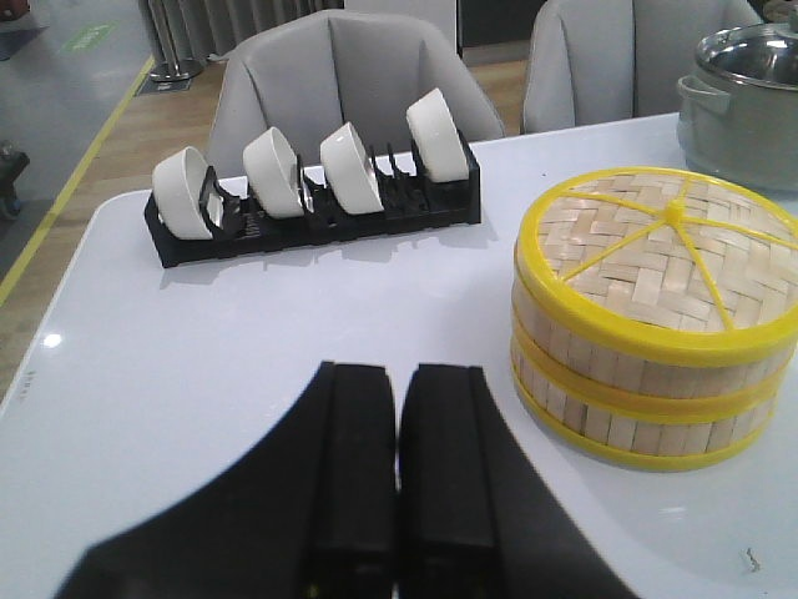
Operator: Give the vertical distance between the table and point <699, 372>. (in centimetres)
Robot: 10
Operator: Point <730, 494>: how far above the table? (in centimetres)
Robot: 0
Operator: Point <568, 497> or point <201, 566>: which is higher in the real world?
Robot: point <201, 566>
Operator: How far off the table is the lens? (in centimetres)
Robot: 42
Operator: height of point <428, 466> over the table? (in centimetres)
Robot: 34
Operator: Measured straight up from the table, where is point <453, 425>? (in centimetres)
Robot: 34
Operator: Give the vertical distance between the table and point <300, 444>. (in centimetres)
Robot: 35
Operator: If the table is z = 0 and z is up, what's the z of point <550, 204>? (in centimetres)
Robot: 15
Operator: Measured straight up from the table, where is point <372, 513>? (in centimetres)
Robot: 35
